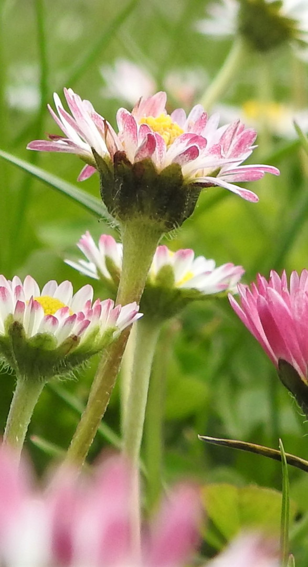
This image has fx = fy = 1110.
Is the pink petal underside @ <273, 332> farther from the camera than the green leaf @ <243, 508>, or is it the other way around? The green leaf is deeper.
